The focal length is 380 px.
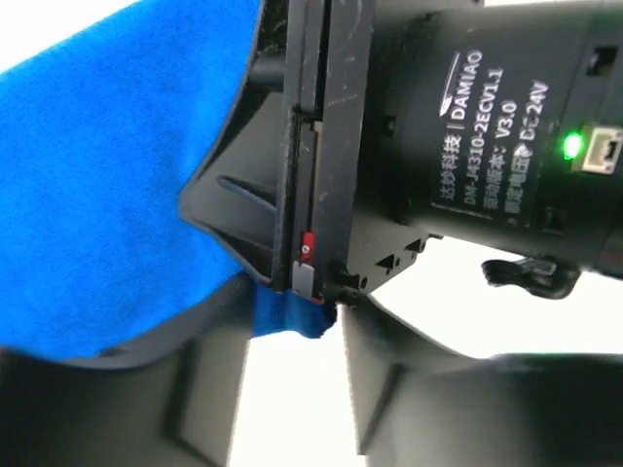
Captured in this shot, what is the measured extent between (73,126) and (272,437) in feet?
0.65

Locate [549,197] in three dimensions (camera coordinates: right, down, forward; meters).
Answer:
(0.048, -0.008, 0.076)

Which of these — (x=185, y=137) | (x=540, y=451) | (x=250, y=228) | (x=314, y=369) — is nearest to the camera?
(x=540, y=451)

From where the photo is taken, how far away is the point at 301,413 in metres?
0.23

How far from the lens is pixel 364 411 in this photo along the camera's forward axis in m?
0.08

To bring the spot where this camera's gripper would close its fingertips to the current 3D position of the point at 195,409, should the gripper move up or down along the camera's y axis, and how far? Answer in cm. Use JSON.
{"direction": "down", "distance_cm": 1.8}

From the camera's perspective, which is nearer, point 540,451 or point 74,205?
point 540,451

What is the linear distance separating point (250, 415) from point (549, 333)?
7.30 inches

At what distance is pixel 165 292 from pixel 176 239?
0.084 feet

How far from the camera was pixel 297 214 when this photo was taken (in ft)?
0.37

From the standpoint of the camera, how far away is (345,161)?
0.308 ft

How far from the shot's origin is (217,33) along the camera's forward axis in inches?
5.88

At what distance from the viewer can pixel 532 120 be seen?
2.91 inches

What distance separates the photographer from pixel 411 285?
8.20 inches

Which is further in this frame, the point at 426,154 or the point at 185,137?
the point at 185,137

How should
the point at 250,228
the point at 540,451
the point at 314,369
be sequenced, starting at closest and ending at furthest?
1. the point at 540,451
2. the point at 250,228
3. the point at 314,369

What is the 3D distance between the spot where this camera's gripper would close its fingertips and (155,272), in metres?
0.07

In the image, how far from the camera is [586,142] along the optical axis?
0.229ft

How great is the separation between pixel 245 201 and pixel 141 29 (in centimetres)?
8.0

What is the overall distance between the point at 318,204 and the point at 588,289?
20.3 cm

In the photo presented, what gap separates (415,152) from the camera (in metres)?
0.09

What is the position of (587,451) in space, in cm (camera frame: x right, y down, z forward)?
(2.1, 1.6, 2.8)

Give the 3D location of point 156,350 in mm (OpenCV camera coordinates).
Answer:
(-30, 22, 74)

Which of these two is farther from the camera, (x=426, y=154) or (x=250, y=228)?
(x=250, y=228)

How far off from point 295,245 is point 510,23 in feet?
0.25

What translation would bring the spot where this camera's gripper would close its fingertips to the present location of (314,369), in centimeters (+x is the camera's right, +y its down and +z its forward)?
(0.8, 5.8, 7.1)

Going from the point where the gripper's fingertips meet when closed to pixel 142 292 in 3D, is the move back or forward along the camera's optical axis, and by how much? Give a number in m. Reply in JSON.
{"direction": "forward", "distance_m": 0.027}
